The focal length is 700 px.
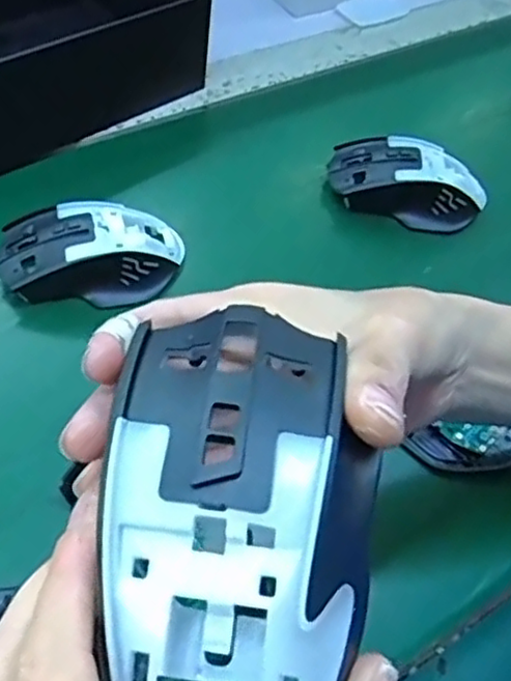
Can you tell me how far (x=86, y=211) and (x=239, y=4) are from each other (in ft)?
1.25

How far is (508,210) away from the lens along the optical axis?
53.9 centimetres

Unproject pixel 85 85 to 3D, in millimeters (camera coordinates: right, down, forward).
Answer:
(-128, -192, 509)

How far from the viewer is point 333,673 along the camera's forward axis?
161 millimetres

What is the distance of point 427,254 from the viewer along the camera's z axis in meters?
0.51

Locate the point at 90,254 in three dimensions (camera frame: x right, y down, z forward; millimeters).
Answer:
(-99, -52, 414)

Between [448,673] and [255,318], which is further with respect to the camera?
[448,673]

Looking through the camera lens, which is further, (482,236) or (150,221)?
(482,236)

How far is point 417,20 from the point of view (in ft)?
2.29

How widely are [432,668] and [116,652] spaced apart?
22.6 centimetres

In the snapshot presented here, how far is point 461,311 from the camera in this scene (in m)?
0.26

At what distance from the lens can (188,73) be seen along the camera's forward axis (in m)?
0.56

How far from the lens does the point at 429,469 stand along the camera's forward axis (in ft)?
1.31

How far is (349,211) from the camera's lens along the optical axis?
1.655ft

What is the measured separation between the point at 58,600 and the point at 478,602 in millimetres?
265

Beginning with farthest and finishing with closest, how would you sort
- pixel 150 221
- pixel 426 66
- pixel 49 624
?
pixel 426 66 → pixel 150 221 → pixel 49 624

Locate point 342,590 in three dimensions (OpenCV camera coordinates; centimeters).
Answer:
(1.9, 5.6, 16.5)

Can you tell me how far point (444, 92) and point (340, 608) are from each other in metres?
0.56

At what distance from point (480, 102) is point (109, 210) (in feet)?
1.21

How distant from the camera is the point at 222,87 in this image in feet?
1.92

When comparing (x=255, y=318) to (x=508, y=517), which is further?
(x=508, y=517)

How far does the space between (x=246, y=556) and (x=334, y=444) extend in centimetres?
3.3

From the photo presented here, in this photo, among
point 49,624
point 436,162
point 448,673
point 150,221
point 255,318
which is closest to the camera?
point 49,624
